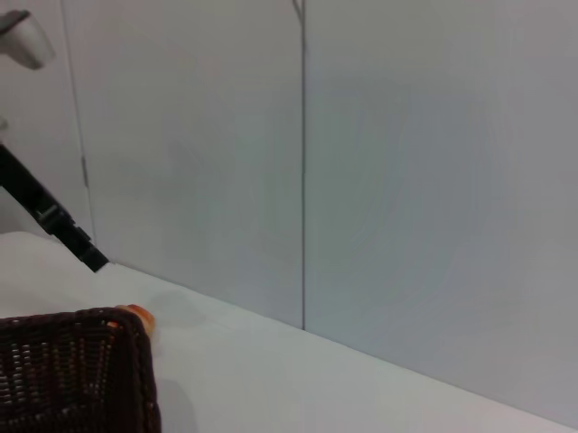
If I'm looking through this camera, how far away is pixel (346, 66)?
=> The scene depth at pixel (346, 66) is 54.1 cm.
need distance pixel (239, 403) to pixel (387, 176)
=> The direct distance between pixel (239, 403) and pixel (387, 176) works out to 27.1 cm.
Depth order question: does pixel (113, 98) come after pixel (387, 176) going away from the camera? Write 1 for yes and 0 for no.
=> 1
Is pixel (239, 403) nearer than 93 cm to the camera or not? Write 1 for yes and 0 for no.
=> 1
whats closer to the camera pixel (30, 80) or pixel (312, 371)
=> Of pixel (30, 80) and pixel (312, 371), nearest the camera position is pixel (312, 371).
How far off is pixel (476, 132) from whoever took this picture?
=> Along the camera's viewing axis, pixel (476, 132) is 49.0 cm out.
